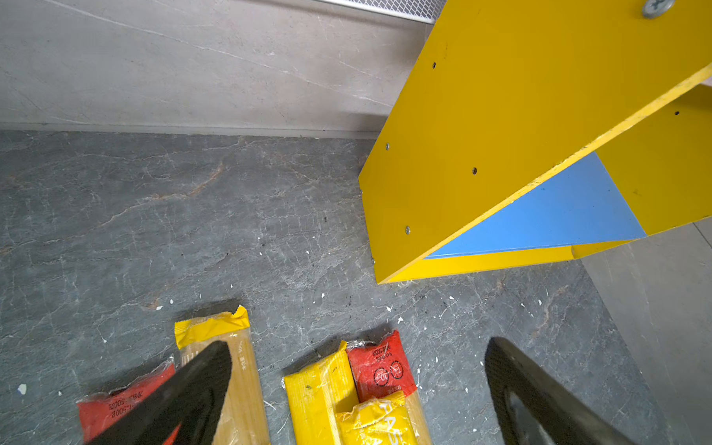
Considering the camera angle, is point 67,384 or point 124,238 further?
point 124,238

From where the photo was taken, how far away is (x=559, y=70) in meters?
0.157

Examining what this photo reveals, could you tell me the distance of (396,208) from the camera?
14.78 inches

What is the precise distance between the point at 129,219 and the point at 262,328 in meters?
0.240

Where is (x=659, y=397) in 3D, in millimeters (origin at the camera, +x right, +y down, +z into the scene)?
(641, 345, 571)

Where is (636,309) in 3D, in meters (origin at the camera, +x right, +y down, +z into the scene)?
(0.621, 0.181, 0.587)

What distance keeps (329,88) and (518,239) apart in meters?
0.397

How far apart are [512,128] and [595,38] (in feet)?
0.205

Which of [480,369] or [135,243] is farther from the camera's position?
[480,369]

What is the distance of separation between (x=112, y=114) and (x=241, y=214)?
0.260 metres

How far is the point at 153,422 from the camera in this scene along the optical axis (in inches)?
2.56

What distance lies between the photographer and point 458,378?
43.3 cm

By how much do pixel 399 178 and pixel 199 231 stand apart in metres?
0.308

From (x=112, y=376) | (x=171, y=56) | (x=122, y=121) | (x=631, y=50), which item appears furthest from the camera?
(x=122, y=121)

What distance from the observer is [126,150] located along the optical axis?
0.418 m

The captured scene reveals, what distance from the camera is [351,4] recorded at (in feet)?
0.807

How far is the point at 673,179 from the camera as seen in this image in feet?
1.477

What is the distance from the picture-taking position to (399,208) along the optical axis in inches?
14.52

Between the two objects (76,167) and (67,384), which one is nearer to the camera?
(67,384)

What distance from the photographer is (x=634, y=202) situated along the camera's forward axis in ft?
1.650

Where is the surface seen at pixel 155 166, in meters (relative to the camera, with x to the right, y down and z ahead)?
(-0.319, -0.084, 0.421)

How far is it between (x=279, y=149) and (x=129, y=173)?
0.751 feet

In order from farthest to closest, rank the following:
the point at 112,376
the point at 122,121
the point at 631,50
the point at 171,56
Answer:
the point at 122,121, the point at 171,56, the point at 112,376, the point at 631,50
